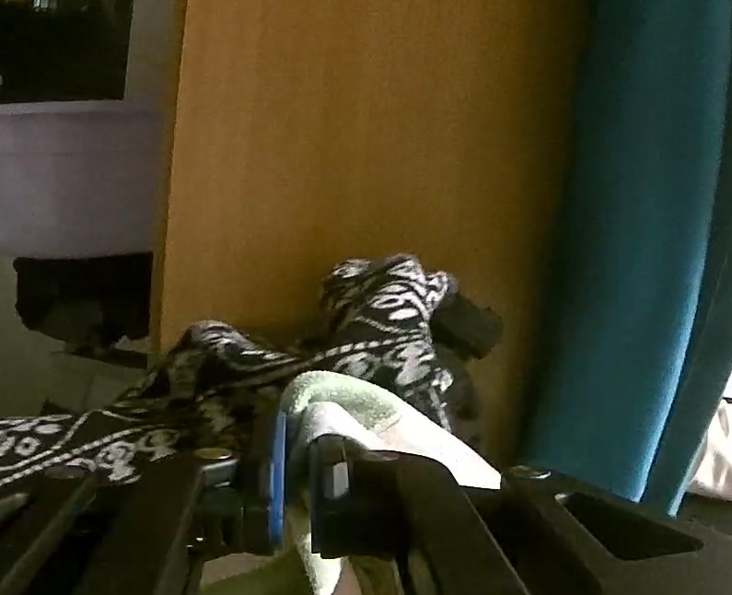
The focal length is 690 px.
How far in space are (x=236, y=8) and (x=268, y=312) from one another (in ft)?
0.701

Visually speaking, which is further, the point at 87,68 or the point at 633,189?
the point at 87,68

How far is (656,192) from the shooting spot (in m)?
0.368

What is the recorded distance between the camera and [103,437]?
0.301 m

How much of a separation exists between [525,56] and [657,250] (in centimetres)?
14.8

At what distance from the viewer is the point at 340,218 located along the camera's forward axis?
457 mm

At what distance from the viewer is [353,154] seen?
443 mm

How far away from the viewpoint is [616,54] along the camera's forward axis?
35.4 cm

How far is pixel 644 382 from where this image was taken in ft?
1.353

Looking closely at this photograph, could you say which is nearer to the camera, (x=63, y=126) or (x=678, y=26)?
(x=678, y=26)

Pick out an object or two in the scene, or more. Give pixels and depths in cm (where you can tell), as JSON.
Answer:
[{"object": "garment", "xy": [351, 402]}, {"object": "lilac basin", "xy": [47, 176], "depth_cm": 65.7}, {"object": "wooden panel", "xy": [388, 19], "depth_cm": 41.5}]

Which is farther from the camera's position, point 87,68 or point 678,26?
point 87,68

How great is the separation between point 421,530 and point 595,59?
354 mm

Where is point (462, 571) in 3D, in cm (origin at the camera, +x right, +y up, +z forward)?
(1.1, -3.0, 7.1)

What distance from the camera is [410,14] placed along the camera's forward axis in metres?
0.413

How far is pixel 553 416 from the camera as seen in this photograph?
44.1 centimetres

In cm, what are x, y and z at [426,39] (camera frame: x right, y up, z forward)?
(4.1, 16.5, 41.6)
